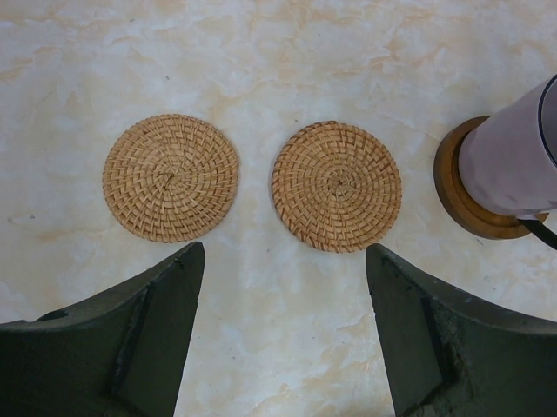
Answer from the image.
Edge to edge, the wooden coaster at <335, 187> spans 10.6 cm.
